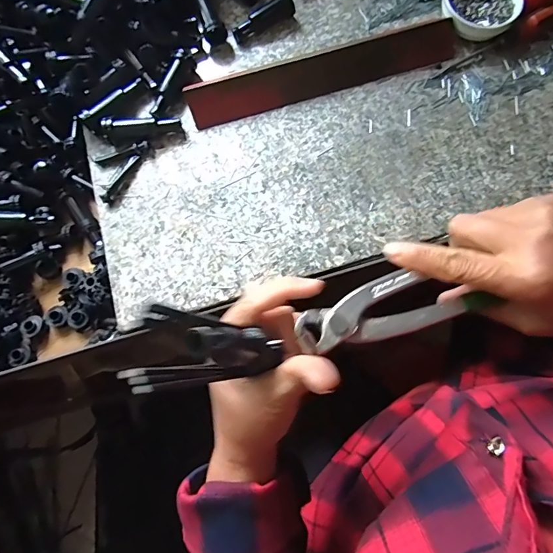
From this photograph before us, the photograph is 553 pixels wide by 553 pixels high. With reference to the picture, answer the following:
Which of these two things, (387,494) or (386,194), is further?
(386,194)

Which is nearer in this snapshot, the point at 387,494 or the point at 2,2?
the point at 387,494

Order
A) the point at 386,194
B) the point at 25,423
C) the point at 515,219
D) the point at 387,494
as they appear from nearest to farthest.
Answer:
1. the point at 515,219
2. the point at 387,494
3. the point at 386,194
4. the point at 25,423

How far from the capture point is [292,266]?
13.32 inches

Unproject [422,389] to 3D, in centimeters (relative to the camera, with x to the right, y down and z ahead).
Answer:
(14.9, 11.4, 40.5)

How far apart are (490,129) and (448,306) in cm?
21.8

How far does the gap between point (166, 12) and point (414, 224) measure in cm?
30.2

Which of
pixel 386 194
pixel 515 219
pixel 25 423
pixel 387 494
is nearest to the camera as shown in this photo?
pixel 515 219

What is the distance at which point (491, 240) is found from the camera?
0.731 feet

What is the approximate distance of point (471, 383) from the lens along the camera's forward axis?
396mm

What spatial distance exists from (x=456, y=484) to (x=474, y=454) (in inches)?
0.93

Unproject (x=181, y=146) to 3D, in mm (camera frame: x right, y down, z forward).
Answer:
(-88, -122, 372)

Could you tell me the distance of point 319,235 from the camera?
1.125 feet

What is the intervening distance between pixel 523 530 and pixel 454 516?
0.052m

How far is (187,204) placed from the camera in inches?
14.11

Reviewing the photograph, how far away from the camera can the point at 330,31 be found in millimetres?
391

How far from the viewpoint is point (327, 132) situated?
14.35 inches

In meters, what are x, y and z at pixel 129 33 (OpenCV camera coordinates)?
(-0.138, -0.229, 0.372)

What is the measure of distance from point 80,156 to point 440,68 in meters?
0.358

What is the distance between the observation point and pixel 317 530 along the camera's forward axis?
385mm

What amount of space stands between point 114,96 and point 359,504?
1.365ft

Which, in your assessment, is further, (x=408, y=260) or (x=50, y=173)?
(x=50, y=173)

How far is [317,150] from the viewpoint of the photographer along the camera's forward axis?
1.183 ft
